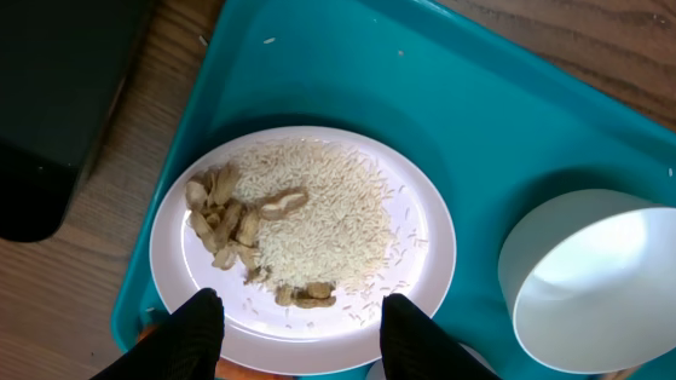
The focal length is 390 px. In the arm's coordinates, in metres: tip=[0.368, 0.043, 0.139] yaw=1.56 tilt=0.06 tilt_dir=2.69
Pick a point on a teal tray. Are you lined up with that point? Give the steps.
Teal tray: at (379, 67)
Going straight down, the gripper lands at: (296, 138)
Error right in the image ≈ 0.044 m
Error up in the image ≈ 0.036 m
Image right, in the arm's axes = (cos(yaw), sin(yaw)) = (cos(1.56), sin(1.56)) = (0.011, 1.000)
Image up, in the arm's axes = (-sin(yaw), cos(yaw)) = (-1.000, 0.011)
Move = error right × image right + error up × image up = 0.044 × (0.011, 1.000) + 0.036 × (-1.000, 0.011) = (-0.036, 0.044) m
Goal = tip + move = (0.368, 0.043) + (-0.036, 0.044) = (0.332, 0.087) m
Distance to move = √((-0.036)² + 0.044²) = 0.057 m
Lined up (within 0.02 m)? 0.057 ≥ 0.02, so no
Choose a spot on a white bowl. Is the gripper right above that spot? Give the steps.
White bowl: at (594, 262)
Going straight down, the gripper lands at: (296, 138)
Error right in the image ≈ 0.201 m
Error up in the image ≈ -0.090 m
Image right, in the arm's axes = (cos(yaw), sin(yaw)) = (cos(1.56), sin(1.56)) = (0.011, 1.000)
Image up, in the arm's axes = (-sin(yaw), cos(yaw)) = (-1.000, 0.011)
Move = error right × image right + error up × image up = 0.201 × (0.011, 1.000) + (-0.090) × (-1.000, 0.011) = (0.092, 0.200) m
Goal = tip + move = (0.368, 0.043) + (0.092, 0.200) = (0.460, 0.243) m
Distance to move = √(0.092² + 0.200²) = 0.220 m
Lined up (within 0.02 m)? 0.220 ≥ 0.02, so no
